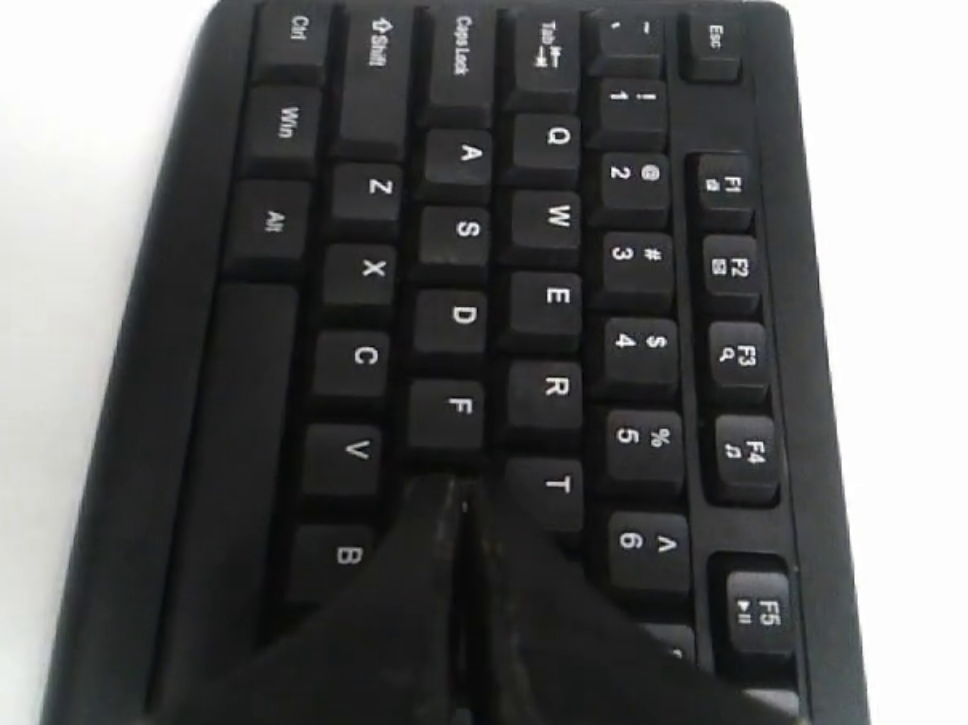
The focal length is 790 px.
Is the keyboard at (468, 239) inside 1 inch of the manipulator's finger tips? Write 1 for yes and 0 for no. 0
How far are the gripper fingertips from the key at (266, 247)? Measure in inches. Leave out the unit. 3.2
